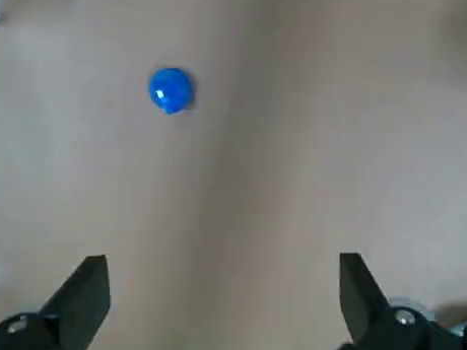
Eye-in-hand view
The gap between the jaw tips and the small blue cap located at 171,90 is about 43 centimeters.
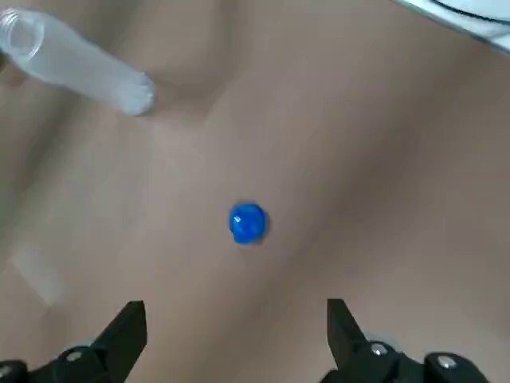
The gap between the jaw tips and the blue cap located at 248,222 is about 34 centimeters.
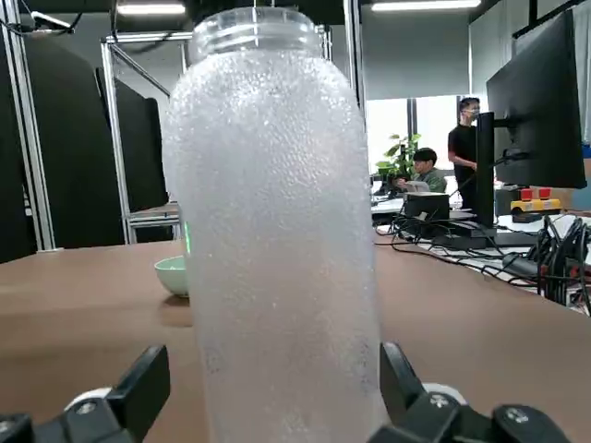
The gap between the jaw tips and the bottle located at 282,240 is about 6 centimeters.
